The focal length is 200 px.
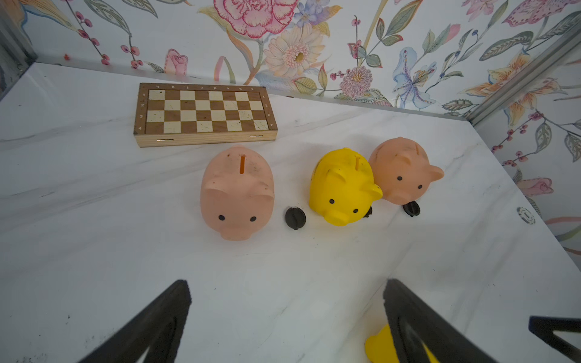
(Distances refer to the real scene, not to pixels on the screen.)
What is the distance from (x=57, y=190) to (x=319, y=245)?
15.09 inches

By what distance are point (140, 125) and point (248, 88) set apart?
21.1 centimetres

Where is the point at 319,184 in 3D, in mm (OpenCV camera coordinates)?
(47, 10, 303)

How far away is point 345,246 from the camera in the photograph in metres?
0.340

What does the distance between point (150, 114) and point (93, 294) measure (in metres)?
0.251

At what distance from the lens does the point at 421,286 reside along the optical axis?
1.098 ft

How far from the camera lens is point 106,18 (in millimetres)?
381

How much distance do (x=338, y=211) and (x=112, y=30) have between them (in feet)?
1.744

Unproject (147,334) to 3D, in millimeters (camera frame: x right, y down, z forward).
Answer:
(-46, 49, 67)

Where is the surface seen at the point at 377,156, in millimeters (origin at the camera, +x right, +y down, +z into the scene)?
(164, -36, 372)

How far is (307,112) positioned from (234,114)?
181 mm

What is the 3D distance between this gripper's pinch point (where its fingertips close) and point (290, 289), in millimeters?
215

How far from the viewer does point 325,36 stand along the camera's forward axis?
1.492ft

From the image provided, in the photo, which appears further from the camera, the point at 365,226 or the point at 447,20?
the point at 447,20

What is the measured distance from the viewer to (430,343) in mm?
68

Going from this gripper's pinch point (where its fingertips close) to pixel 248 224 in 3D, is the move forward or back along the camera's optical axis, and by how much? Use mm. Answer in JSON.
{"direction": "forward", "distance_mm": 152}

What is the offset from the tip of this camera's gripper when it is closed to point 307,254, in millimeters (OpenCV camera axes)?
(31, 62, 222)

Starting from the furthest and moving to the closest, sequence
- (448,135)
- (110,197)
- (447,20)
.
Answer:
1. (448,135)
2. (447,20)
3. (110,197)

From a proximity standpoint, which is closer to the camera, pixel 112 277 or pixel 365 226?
pixel 112 277

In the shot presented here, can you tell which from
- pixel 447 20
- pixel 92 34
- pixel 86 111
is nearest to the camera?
pixel 86 111

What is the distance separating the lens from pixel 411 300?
0.259ft

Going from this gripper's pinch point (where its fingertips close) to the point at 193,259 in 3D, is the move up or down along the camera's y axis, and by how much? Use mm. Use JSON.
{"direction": "down", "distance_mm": 55}

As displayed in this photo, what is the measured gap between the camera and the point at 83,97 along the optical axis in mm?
362

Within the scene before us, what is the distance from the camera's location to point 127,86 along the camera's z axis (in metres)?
0.398

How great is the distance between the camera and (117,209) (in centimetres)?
28.7

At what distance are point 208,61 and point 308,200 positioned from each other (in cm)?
37.2
